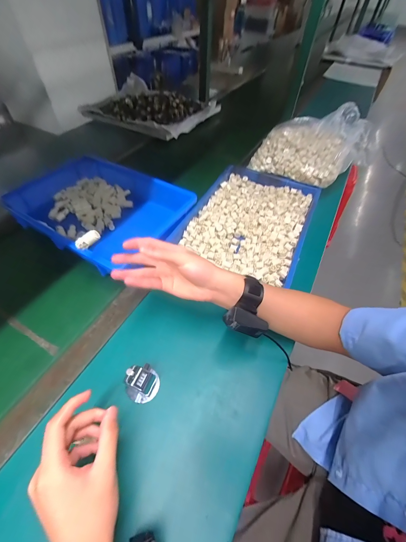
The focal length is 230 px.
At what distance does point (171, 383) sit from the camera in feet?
1.289

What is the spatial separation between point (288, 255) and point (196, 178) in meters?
0.565

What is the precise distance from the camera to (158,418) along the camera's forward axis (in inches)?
14.24

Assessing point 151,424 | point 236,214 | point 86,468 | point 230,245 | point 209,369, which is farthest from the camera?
point 236,214

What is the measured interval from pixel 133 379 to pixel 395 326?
0.367 metres

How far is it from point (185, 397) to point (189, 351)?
7.3cm

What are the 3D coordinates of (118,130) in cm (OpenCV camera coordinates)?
(-36.1, -60.2, 100.6)

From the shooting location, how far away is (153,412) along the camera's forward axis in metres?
0.366

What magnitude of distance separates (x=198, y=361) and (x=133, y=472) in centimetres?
17.1

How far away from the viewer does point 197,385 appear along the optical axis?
1.282ft

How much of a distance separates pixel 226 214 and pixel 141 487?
1.837 feet

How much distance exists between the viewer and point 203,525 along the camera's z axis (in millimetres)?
291

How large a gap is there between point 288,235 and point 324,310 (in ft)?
0.727

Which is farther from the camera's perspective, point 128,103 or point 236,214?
point 128,103

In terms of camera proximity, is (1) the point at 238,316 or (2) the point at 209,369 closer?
(1) the point at 238,316

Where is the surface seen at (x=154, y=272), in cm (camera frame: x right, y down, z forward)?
(-8.2, 0.2, 39.2)

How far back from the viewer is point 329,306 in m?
0.401

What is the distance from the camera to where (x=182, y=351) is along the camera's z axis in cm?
42.1

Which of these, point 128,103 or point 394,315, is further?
point 128,103

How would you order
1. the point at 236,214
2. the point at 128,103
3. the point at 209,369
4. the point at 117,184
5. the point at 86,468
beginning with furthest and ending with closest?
the point at 128,103 > the point at 117,184 > the point at 236,214 > the point at 209,369 > the point at 86,468

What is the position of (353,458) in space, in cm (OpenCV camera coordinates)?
(20.3, 25.3, 31.7)

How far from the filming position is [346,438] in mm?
352

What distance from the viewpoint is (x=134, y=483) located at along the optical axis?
0.307 metres
